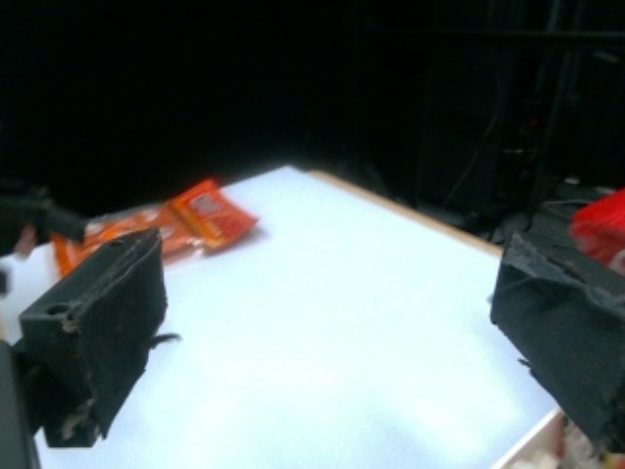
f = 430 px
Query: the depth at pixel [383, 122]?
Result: Approximately 1703mm.
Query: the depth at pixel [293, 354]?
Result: Approximately 391mm.
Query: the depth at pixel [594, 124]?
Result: Approximately 1963mm.
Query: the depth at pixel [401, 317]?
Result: Approximately 430mm.
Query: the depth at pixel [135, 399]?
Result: Approximately 350mm.
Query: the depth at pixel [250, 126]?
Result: Approximately 1460mm.
